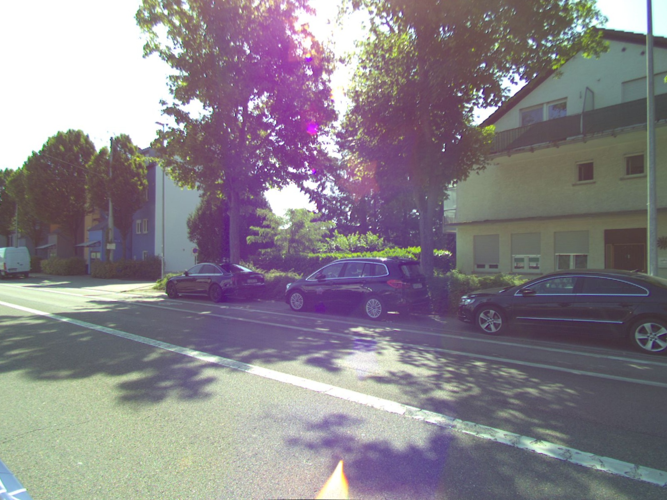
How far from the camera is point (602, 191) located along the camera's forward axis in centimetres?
1659

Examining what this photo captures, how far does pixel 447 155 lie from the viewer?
12676 millimetres

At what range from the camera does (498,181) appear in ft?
64.3

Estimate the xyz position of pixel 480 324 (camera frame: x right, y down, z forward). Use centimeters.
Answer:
(317, 158, 918)

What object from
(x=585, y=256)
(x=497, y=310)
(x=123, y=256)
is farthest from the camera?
(x=123, y=256)

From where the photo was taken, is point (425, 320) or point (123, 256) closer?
point (425, 320)

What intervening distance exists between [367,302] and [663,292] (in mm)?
6022

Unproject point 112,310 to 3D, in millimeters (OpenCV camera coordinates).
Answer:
(-6423, 1718, 11791)

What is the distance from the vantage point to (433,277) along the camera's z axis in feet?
43.3

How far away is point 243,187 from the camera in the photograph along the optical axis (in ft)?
61.2

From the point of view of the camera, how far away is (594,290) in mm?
7955

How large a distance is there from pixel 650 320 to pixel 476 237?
518 inches

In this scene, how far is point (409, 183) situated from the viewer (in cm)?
1290

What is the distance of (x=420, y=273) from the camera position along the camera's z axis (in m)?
11.4

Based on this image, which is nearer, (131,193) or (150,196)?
(131,193)

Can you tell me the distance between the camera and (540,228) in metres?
18.2

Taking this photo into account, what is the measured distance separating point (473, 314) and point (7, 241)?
62220 mm

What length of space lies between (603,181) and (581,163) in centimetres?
172

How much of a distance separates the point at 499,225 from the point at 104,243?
103ft

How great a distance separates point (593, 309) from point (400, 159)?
249 inches

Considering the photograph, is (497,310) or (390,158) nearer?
(497,310)

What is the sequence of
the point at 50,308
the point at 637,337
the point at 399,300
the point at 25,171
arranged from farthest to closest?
the point at 25,171, the point at 50,308, the point at 399,300, the point at 637,337

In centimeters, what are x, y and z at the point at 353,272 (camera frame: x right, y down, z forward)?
(54, 61, 1172)
